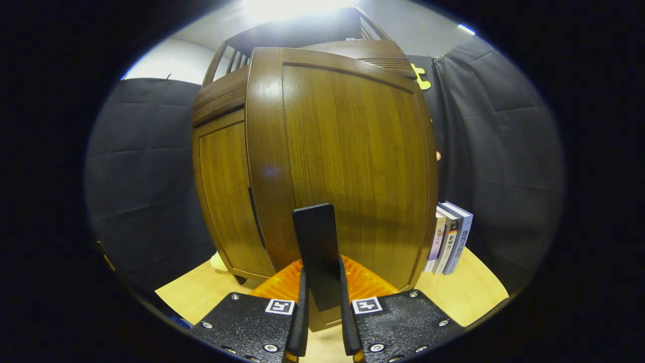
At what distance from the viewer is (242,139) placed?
0.293 meters

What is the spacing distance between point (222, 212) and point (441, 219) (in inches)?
23.05

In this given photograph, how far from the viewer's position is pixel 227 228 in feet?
1.116

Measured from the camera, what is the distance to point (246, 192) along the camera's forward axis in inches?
12.20

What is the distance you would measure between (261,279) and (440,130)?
3.877ft

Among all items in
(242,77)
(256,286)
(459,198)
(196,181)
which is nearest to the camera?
(242,77)

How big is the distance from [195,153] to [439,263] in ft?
2.641

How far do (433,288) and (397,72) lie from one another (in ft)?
2.107

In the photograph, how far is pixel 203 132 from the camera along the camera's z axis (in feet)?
1.002

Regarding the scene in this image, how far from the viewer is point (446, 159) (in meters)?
0.767

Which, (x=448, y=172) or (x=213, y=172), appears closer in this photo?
(x=213, y=172)

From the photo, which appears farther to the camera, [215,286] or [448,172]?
[448,172]

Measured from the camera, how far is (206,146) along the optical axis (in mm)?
310

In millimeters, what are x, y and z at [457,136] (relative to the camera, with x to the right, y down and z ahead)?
(774, -321, 659)

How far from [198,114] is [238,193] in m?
0.280

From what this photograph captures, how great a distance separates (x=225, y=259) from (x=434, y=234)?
63.4 centimetres

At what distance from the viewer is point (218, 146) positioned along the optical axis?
0.305 metres

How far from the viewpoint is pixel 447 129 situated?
0.728 m

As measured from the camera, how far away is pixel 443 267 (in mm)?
364

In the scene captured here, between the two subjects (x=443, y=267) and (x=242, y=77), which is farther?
(x=443, y=267)

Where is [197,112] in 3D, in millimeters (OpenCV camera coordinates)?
(-346, -227, 297)

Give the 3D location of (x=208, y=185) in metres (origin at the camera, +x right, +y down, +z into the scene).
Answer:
(-0.283, 0.001, 0.326)

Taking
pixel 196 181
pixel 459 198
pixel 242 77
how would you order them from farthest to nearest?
pixel 459 198, pixel 196 181, pixel 242 77
